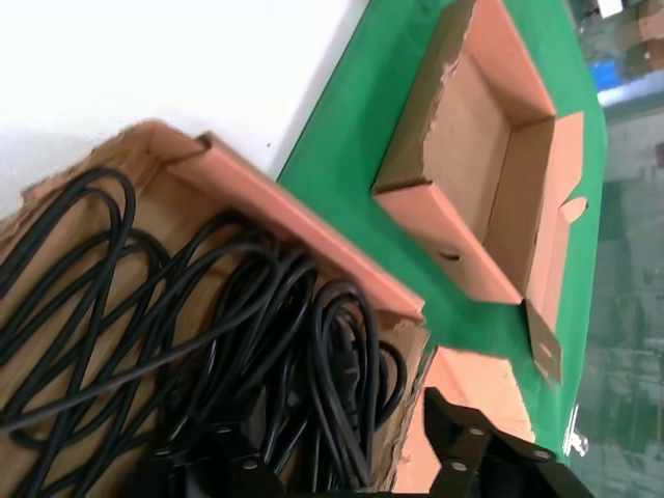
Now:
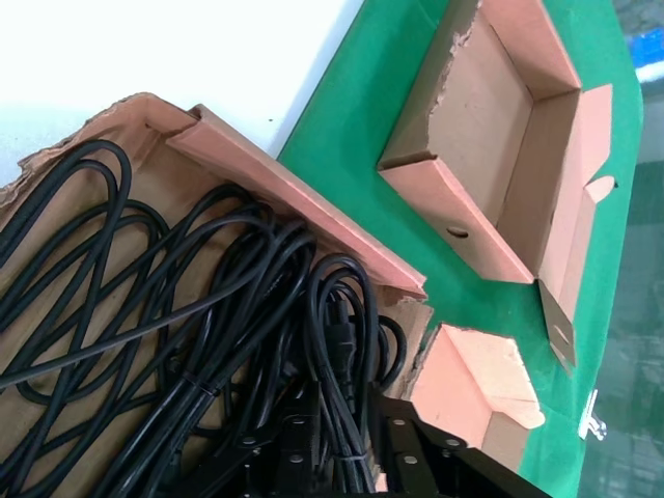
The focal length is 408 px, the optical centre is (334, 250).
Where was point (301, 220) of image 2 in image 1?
[303, 246]
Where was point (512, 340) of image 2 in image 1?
[506, 361]
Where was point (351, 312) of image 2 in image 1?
[352, 339]
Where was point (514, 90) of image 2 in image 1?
[494, 116]
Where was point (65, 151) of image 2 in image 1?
[70, 181]
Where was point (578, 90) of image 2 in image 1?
[553, 117]
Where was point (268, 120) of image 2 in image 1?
[266, 145]
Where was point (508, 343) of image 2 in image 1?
[503, 364]
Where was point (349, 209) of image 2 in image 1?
[345, 233]
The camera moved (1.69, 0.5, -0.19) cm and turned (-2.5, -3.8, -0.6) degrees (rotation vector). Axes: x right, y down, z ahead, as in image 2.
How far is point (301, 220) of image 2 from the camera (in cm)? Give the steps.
Same point in image 1: (303, 246)
Lens distortion: small
Corrected for the turn = (303, 246) rotated by (2.5, 3.8, 0.6) degrees = (330, 228)
Disparity in x = 330 - 301 = 29 px
Pixels from centre = 330 - 334 = -4 px
Depth = (focal length * move right - pixels from centre * move ahead) / disparity = (408 * 1.69 - (-4) * (-0.19)) / 29 = (689.52 - 0.76) / 29 = 688.76 / 29 = 23.8 cm
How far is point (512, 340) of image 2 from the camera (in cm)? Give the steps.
Same point in image 1: (506, 361)
Lens distortion: small
Corrected for the turn = (506, 361) rotated by (2.5, 3.8, 0.6) degrees = (536, 347)
Disparity in x = 536 - 512 = 24 px
Pixels from centre = 536 - 334 = 202 px
Depth = (focal length * move right - pixels from centre * move ahead) / disparity = (408 * 1.69 - 202 * (-0.19)) / 24 = (689.52 - (-38.38)) / 24 = 727.9 / 24 = 30.3 cm
